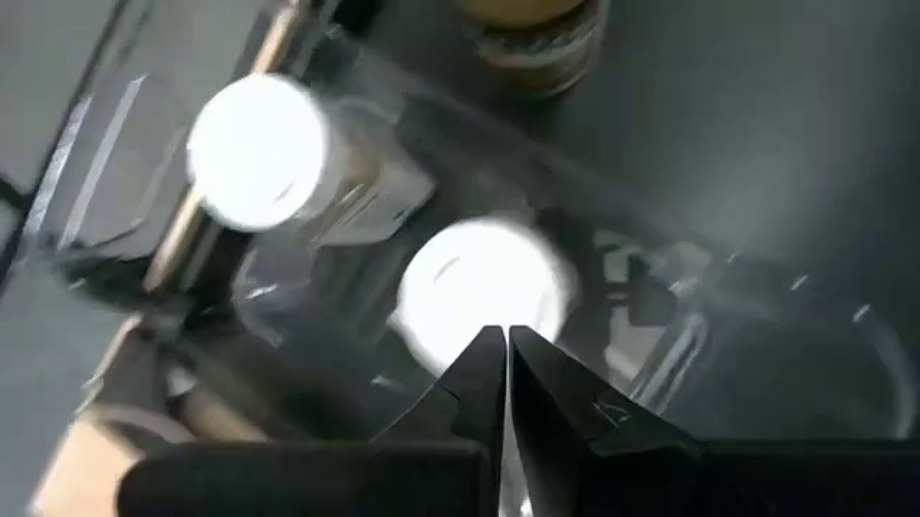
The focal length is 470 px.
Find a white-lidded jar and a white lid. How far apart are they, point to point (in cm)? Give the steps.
White-lidded jar: at (285, 164), depth: about 13.7 cm
White lid: at (260, 138), depth: about 13.7 cm
Offset across the image: about 1.1 cm
Depth offset = 13.7 - 13.7 = 0.0 cm
Distance = sqrt(offset across the image^2 + depth offset^2) = sqrt(1.1^2 + 0.0^2) = 1.1 cm
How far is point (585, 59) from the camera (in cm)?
20.2
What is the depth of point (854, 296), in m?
0.205
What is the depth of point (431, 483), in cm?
3.5
